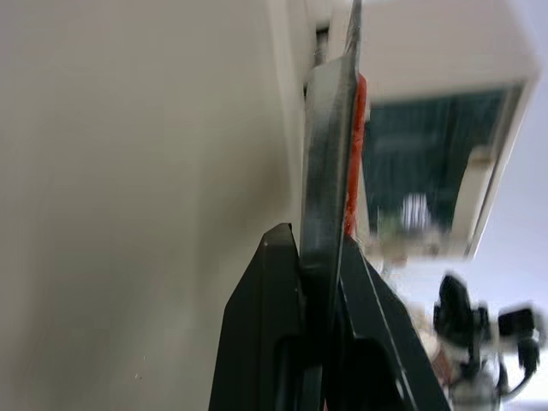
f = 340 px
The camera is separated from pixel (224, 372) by 2 inches.
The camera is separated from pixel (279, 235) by 3 inches.
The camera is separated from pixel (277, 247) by 3 inches.
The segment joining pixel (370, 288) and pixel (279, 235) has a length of 1 inch.
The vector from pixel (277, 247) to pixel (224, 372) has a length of 1 inch.
